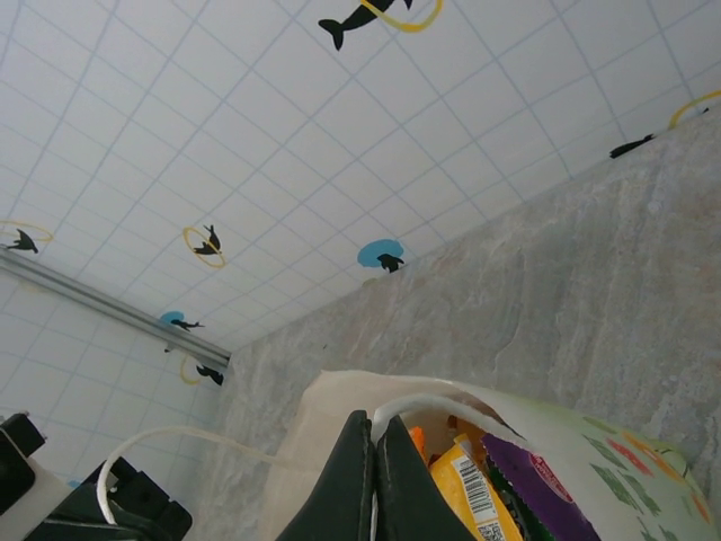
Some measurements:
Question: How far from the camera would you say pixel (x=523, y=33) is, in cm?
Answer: 45.7 centimeters or so.

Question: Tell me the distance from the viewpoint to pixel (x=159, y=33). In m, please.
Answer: 0.497 meters, roughly.

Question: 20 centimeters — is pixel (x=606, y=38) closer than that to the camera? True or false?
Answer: False

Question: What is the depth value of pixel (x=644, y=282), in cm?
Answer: 43.2 centimeters or so.

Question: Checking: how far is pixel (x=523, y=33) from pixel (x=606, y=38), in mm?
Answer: The distance is about 86 millimeters.

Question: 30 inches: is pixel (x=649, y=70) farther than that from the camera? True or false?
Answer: False

